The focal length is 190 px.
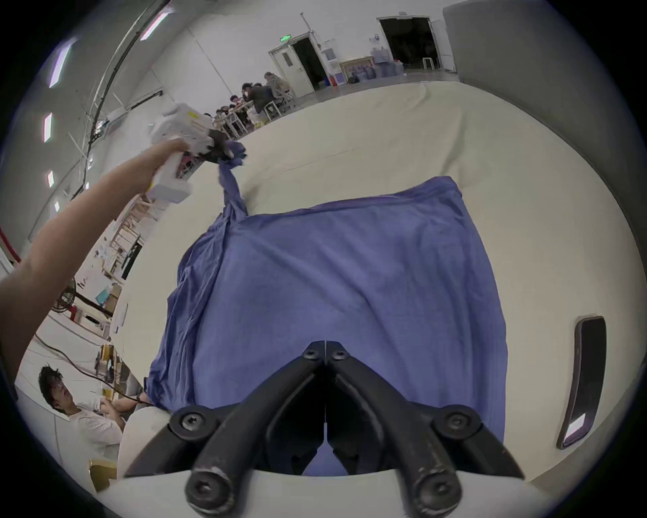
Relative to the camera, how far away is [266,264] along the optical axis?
28.7cm

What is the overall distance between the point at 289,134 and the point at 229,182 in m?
0.42

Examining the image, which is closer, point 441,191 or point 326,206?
point 441,191

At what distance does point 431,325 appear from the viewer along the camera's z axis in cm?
15.7

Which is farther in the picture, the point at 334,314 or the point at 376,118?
the point at 376,118

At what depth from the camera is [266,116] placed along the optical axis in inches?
147.29

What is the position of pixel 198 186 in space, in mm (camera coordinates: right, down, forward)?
(-656, -383, 823)

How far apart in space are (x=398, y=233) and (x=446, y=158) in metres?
0.20

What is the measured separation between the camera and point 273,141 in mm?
680

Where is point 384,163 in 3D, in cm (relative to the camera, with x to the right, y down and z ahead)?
(11.5, -18.1, 32.1)

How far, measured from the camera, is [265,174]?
0.49 meters

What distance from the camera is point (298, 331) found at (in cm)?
20.8

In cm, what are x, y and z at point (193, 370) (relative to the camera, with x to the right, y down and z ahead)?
(-20.6, 17.7, 22.4)

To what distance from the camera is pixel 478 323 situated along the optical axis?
0.451ft

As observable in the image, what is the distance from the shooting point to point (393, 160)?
317mm

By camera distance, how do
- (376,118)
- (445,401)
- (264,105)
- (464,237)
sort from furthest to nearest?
1. (264,105)
2. (376,118)
3. (464,237)
4. (445,401)

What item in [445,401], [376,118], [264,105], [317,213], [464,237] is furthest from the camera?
[264,105]

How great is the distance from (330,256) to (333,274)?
2.7cm

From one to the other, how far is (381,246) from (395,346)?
11.9 cm

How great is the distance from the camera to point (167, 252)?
1.733ft

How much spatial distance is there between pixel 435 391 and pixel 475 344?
0.06 metres

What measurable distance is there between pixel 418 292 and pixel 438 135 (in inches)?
14.74

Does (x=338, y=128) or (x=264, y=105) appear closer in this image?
(x=338, y=128)
